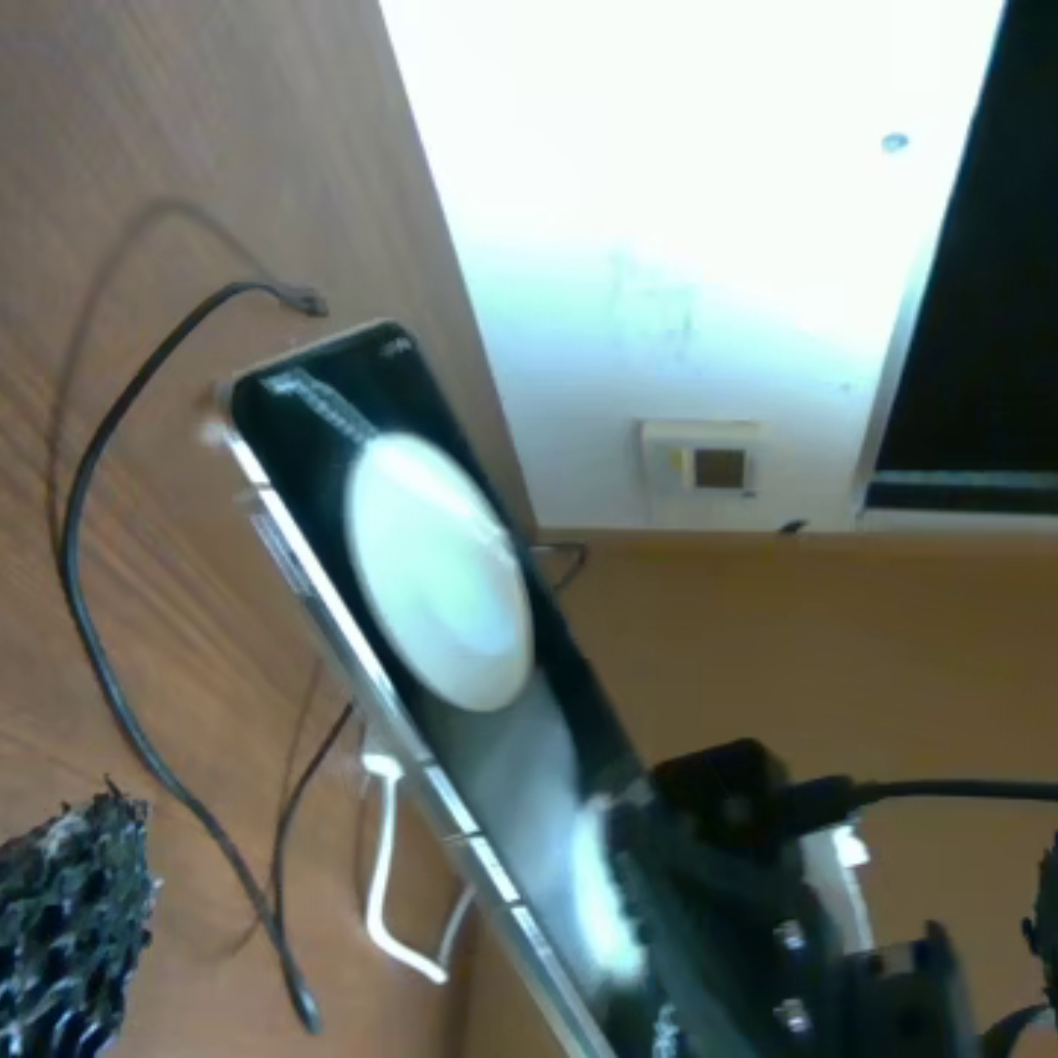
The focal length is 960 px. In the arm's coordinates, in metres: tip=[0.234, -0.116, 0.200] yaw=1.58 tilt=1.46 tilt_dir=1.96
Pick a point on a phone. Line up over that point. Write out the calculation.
Phone: pixel (442, 601)
Spot straight below the gripper: left of the picture
Gap right in the picture: about 0.079 m
Gap up in the picture: about 0.013 m
Picture right, in the arm's axes = (cos(yaw), sin(yaw)) = (cos(1.58), sin(1.58)) = (-0.009, 1.000)
Picture up, in the arm's axes = (-sin(yaw), cos(yaw)) = (-1.000, -0.009)
Move = gap right * picture right + gap up * picture up = 0.079 * (-0.009, 1.000) + 0.013 * (-1.000, -0.009) = (-0.014, 0.079) m
Target = tip + move = (0.234, -0.116) + (-0.014, 0.079) = (0.220, -0.037) m
Length of the move = sqrt((-0.014)^2 + 0.079^2) = 0.080 m
Already lined up (within 0.02 m)? 0.080 >= 0.02, so no
